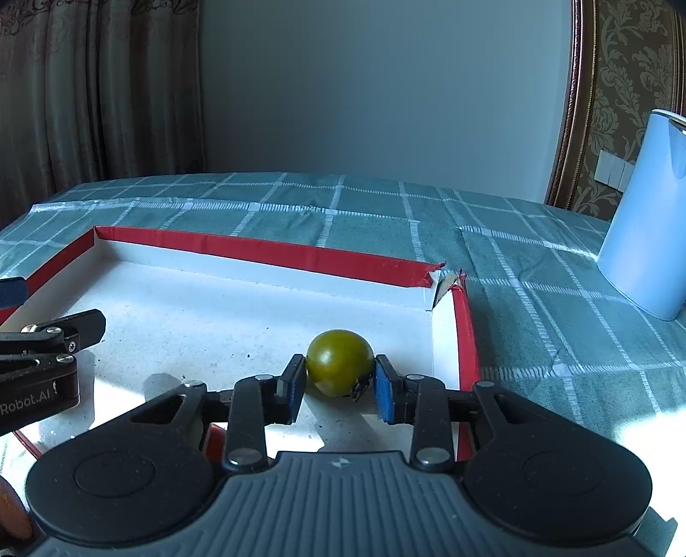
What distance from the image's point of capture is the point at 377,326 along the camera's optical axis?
0.680 feet

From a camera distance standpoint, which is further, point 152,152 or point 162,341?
point 152,152

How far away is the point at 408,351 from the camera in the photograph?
0.629 feet

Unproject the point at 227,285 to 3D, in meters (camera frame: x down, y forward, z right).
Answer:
(0.000, 0.231, -0.084)

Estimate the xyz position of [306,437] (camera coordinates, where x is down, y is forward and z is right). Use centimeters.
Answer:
(7.4, 14.3, -1.6)

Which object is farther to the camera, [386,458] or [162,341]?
[162,341]

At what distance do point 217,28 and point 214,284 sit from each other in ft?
3.852

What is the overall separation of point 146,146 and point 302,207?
36.34 inches

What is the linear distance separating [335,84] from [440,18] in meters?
0.393

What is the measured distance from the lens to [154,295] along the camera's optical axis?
21.6cm

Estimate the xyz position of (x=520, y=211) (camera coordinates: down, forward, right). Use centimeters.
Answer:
(-11.6, 43.6, 28.3)

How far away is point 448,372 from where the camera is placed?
0.165 meters

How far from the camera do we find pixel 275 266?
0.230m

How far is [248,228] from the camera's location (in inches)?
12.60

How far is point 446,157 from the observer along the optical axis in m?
0.873

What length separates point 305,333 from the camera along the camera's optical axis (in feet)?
0.654

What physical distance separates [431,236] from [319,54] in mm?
844

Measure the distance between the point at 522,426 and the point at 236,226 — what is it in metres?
0.318

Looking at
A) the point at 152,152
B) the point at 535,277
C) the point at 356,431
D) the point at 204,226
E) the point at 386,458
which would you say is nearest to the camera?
the point at 386,458

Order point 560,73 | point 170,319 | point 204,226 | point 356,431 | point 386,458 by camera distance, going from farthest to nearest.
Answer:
point 560,73, point 204,226, point 170,319, point 356,431, point 386,458

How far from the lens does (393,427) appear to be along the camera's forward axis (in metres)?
0.149

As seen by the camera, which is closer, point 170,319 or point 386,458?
point 386,458

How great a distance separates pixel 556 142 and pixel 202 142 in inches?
48.65
